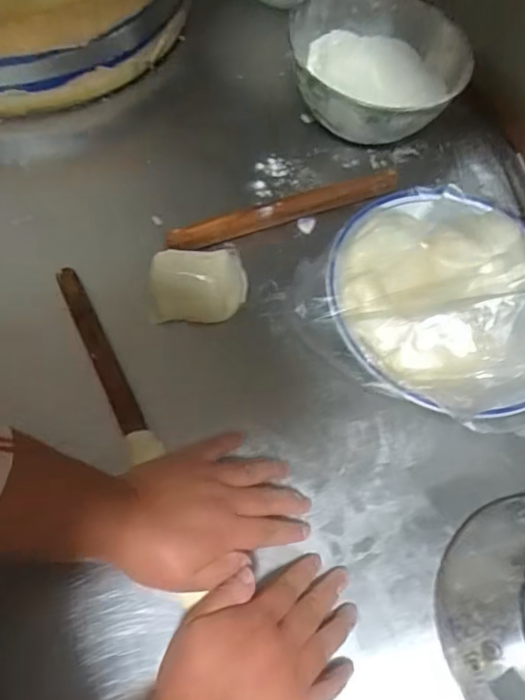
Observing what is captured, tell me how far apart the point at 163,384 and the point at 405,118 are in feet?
1.232

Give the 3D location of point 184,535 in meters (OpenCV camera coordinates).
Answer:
(-0.054, 0.130, 0.384)

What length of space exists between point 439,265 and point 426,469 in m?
0.182

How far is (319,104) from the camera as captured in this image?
561 mm

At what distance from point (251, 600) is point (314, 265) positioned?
277 millimetres

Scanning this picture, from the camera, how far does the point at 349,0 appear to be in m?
0.622

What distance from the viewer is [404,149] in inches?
25.00

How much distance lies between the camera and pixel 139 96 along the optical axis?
26.55 inches

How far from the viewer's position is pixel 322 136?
0.624m

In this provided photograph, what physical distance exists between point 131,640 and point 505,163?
0.625 metres

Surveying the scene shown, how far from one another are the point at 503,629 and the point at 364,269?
29.4 cm

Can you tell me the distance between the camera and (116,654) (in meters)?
0.406

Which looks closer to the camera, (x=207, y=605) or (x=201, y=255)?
(x=207, y=605)

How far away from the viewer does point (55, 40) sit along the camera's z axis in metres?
0.552

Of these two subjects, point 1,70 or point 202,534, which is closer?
point 202,534

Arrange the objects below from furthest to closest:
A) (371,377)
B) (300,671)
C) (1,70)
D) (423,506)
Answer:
(1,70), (423,506), (371,377), (300,671)

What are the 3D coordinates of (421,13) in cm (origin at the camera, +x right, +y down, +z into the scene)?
(18.0, -38.2, 59.7)

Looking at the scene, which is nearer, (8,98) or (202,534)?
(202,534)

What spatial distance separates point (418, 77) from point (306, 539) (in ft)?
1.734

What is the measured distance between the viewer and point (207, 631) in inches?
14.30

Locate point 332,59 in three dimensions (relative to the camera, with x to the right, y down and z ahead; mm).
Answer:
(85, -351, 642)

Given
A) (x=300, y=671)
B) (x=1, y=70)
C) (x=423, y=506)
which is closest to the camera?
(x=300, y=671)

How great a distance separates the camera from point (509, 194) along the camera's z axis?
0.630 meters
